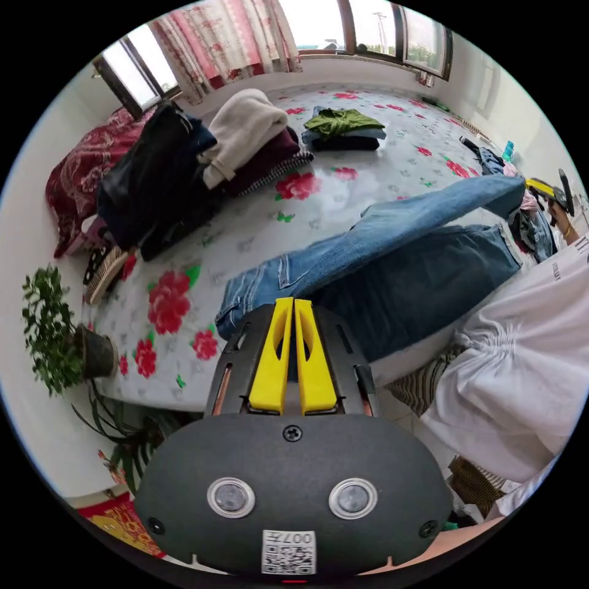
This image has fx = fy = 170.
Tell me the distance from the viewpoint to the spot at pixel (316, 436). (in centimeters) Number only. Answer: 4.5
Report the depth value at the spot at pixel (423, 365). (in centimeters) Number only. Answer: 30.6
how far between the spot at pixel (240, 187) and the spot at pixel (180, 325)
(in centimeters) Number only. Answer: 40.7
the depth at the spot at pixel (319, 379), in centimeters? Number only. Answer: 7.0
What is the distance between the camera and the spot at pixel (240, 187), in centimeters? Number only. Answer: 40.9
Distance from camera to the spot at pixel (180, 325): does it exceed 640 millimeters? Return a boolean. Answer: false
